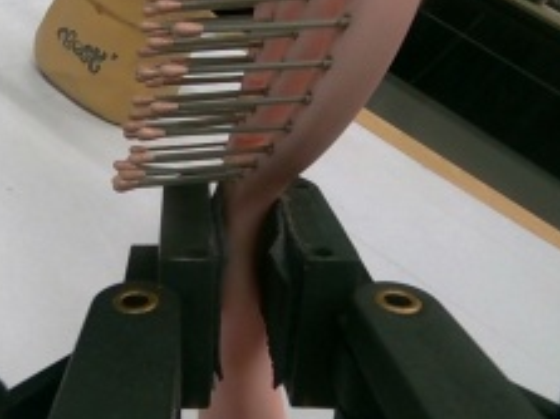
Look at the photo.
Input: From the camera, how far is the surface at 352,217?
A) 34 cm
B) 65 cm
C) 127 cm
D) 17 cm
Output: A)
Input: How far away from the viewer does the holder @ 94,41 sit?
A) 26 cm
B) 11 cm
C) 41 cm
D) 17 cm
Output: A)
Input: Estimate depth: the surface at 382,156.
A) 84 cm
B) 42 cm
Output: B)
